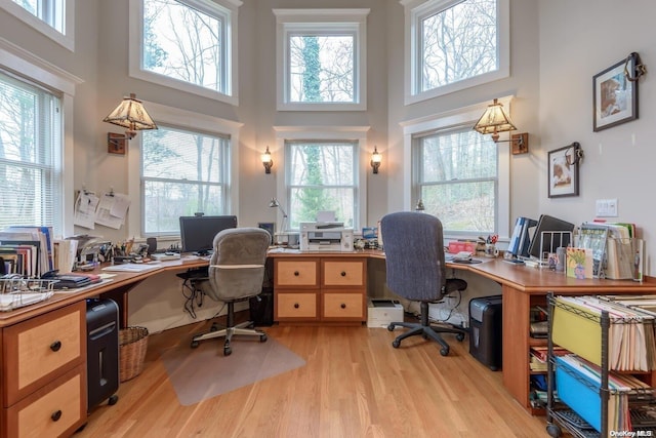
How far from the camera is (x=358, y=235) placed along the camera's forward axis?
11.5ft

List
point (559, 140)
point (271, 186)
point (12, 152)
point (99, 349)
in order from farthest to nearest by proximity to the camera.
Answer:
point (271, 186) → point (559, 140) → point (12, 152) → point (99, 349)

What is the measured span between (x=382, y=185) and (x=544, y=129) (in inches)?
64.1

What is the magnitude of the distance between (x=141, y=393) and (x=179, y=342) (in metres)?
0.78

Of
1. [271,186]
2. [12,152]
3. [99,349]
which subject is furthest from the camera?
[271,186]

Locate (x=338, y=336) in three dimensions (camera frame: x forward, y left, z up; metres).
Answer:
(2.70, -0.10, -1.10)

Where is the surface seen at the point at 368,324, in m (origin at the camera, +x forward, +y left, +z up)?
(2.93, -0.41, -1.07)

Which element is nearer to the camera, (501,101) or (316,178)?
(501,101)

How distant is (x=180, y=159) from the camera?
3084 mm

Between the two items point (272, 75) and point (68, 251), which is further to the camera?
point (272, 75)

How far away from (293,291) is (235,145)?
5.94 ft

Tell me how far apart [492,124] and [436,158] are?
0.81m

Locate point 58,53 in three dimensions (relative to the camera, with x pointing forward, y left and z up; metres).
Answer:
(2.19, 2.04, 1.25)

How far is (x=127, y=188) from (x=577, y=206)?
3.79 m

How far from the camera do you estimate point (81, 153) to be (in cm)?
241

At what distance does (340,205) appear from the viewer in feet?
11.7

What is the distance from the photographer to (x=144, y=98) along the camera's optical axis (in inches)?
110

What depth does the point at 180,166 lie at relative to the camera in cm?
309

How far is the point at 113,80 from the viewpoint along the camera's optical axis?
2.64 m

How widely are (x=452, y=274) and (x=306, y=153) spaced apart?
2185 mm

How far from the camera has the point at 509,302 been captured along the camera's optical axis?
179 cm

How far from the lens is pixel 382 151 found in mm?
3525
